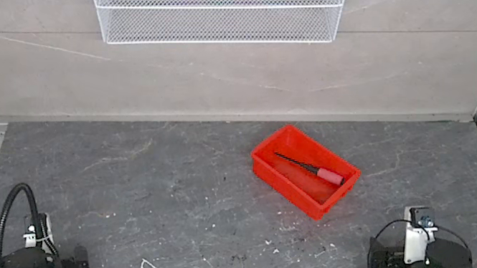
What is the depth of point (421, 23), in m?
1.08
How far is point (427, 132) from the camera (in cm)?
121.9
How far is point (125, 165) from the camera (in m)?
1.16
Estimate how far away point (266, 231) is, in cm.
104.1
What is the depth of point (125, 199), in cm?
109.3
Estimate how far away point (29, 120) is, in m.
1.24
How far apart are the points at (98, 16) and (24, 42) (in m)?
0.28
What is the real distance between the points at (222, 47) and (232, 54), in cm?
3.0
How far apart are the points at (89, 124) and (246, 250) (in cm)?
49.0
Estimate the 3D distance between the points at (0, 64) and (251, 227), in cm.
65.7
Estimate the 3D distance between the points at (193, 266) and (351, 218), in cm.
33.7
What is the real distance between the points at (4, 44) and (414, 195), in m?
0.93
